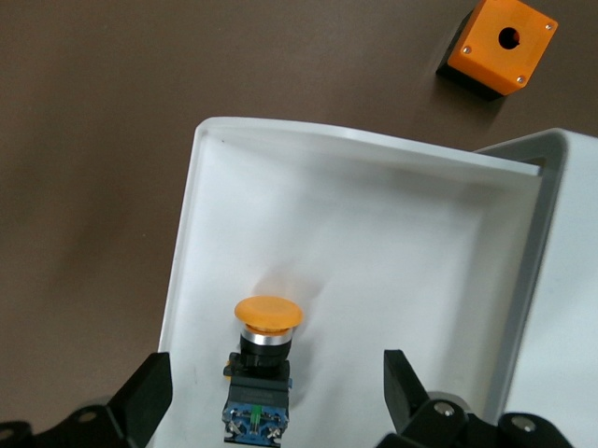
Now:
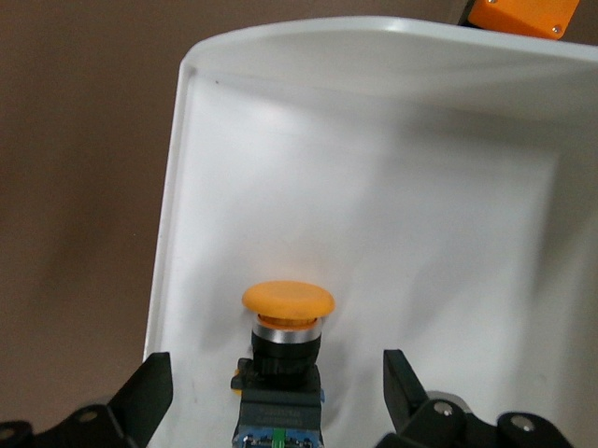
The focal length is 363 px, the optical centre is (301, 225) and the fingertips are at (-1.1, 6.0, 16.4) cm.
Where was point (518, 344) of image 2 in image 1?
[444, 352]
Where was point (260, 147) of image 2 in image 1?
[254, 193]
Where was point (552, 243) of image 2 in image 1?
[475, 275]
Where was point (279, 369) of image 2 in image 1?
[259, 363]
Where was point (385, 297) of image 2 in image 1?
[344, 311]
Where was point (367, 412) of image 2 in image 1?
[326, 397]
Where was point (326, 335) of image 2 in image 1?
[297, 338]
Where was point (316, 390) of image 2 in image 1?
[285, 379]
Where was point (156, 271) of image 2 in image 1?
[171, 284]
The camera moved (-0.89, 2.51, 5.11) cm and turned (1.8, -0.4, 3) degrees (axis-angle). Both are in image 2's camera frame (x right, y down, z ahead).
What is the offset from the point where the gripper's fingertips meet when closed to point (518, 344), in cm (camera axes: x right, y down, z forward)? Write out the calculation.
Match in image 1: (444, 352)
Lens distortion: small
With the camera's turn undone = (444, 352) rotated by (-1.8, 0.4, -3) degrees = (455, 357)
Shift in x = 455 - 518 = -63 px
Pixels from centre = 455 - 301 = 154 px
Depth = (focal length * move right - pixels from centre * move ahead) / shift = (363 * (-0.89) - 154 * 5.11) / (-63) = (-323.07 - 786.94) / (-63) = -1110.01 / (-63) = 17.6 cm
Right of the camera: about 10.7 cm
Down from the camera: about 5.9 cm
From the fingertips = (right, down, depth) - fingertips = (10.7, 5.9, 17.6) - (-1.1, 6.0, 16.4) = (11.8, -0.1, 1.2) cm
Would the fingertips close on that exact spot? no
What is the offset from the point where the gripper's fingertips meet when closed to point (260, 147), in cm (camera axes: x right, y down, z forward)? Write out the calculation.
Match in image 1: (254, 193)
Lens distortion: small
With the camera's turn undone = (254, 193) rotated by (-1.8, 0.4, -3) degrees = (255, 207)
Shift in y = 207 - 147 = 60 px
Pixels from centre = 207 - 225 = -18 px
Depth = (focal length * move down - pixels from centre * move ahead) / shift = (363 * 2.51 - (-18) * 5.11) / 60 = (911.13 - (-91.98)) / 60 = 1003.11 / 60 = 16.7 cm
Right of the camera = (x - centre x) * depth / focal length = (260 - 301) * 16.7 / 363 = -1.9 cm
Down from the camera = (y - centre y) * depth / focal length = (147 - 225) * 16.7 / 363 = -3.6 cm
From the fingertips = (right, down, depth) - fingertips = (-1.9, -3.6, 16.7) - (-1.1, 6.0, 16.4) = (-0.8, -9.6, 0.3) cm
Would the fingertips close on that exact spot? no
